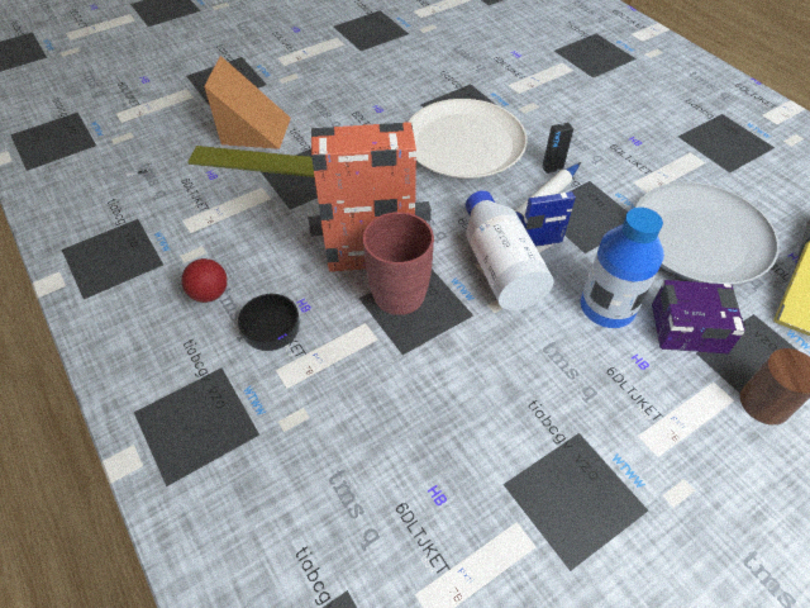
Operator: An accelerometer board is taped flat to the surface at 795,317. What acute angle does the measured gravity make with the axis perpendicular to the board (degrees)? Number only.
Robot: 28
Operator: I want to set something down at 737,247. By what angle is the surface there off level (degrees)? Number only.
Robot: 0
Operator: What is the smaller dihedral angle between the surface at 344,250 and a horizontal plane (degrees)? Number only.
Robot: 90
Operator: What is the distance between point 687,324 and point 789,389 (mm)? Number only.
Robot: 94
